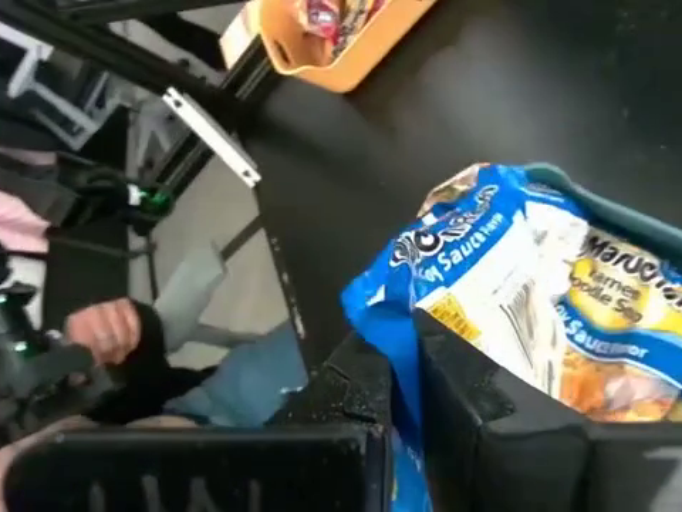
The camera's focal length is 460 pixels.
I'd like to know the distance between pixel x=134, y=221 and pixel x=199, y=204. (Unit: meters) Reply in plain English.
Pixel x=134, y=221 and pixel x=199, y=204 are 1.702 meters apart.
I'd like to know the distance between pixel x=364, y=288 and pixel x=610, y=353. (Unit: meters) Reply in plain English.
Pixel x=364, y=288 and pixel x=610, y=353 are 0.136 meters apart.
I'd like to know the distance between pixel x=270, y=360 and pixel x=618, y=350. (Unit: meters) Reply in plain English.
Pixel x=270, y=360 and pixel x=618, y=350 are 0.588 meters apart.
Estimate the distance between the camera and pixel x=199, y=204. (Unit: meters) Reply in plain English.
Looking through the camera, pixel x=199, y=204 is about 2.387 meters away.
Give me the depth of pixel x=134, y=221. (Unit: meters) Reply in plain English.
The distance between the camera and pixel x=134, y=221 comes out to 0.744 meters.
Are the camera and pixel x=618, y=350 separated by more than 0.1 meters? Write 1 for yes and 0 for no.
1
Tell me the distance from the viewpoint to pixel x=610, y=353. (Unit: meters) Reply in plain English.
Along the camera's viewing axis, pixel x=610, y=353 is 0.240 meters out.
